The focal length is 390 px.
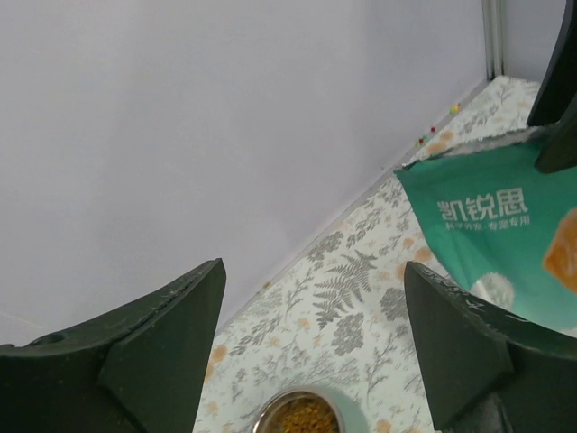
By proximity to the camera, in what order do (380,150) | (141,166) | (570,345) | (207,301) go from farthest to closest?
(380,150) > (141,166) > (207,301) > (570,345)

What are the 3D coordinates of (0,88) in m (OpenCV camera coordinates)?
(-0.296, -0.132, 0.422)

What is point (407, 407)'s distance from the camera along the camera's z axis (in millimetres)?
495

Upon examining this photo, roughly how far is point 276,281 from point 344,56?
416mm

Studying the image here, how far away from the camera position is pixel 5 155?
44.8 cm

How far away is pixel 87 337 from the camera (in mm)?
77

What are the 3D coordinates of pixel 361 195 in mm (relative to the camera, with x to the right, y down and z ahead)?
(149, -43, 784)

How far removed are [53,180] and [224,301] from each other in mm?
347

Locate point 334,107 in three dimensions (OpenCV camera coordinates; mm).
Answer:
(82, -188, 670)

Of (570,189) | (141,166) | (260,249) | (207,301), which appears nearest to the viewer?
(207,301)

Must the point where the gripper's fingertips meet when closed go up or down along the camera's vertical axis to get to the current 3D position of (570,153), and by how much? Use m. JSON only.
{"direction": "up", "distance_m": 0.057}

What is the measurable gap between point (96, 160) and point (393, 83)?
52.3 cm

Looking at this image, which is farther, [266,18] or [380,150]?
[380,150]

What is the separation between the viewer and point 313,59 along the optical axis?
60.6 cm

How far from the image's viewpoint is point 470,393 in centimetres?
8.3

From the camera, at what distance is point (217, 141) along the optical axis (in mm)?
577

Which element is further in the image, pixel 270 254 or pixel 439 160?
pixel 270 254

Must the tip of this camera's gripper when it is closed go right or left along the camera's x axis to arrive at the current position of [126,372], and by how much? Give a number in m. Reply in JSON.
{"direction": "left", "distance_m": 0.041}

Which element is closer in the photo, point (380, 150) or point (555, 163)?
point (555, 163)

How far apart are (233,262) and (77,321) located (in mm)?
248

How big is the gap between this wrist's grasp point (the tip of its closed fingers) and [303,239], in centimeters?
61.2

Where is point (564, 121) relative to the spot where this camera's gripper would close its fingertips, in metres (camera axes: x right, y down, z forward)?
(0.143, -0.073, 0.052)

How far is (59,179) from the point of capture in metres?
0.486

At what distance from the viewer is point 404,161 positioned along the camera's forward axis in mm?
797

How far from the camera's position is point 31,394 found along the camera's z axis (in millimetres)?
56

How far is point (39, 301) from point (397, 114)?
67.4cm

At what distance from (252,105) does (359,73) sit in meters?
0.211
